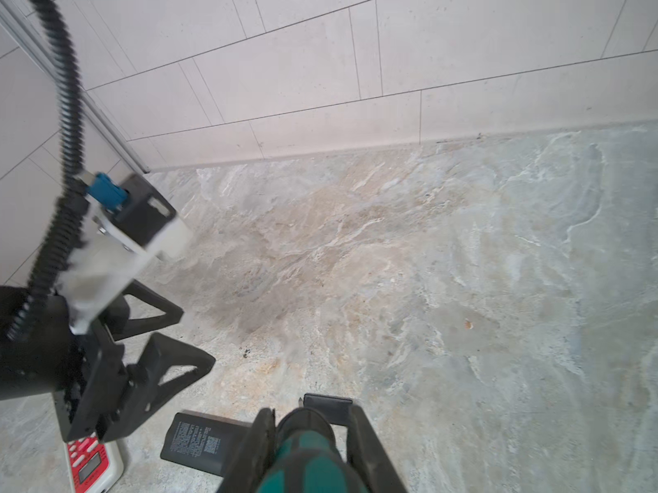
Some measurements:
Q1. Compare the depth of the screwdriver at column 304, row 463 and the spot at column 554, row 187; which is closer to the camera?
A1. The screwdriver at column 304, row 463.

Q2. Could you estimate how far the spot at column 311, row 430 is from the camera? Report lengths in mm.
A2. About 73 mm.

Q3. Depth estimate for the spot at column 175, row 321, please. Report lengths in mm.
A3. About 265 mm.

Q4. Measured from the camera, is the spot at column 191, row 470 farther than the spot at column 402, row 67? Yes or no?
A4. No.

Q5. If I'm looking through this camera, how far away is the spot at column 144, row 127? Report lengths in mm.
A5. About 668 mm.

